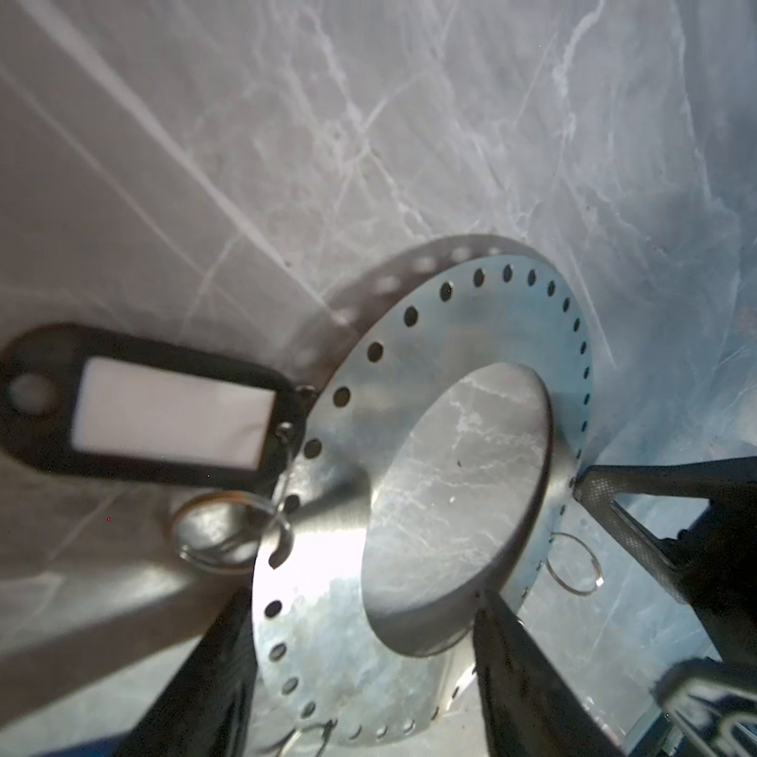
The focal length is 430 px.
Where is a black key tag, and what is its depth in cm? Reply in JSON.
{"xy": [100, 403], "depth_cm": 7.1}
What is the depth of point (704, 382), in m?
0.232
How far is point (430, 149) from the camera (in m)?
0.093
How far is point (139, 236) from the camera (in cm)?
6.8
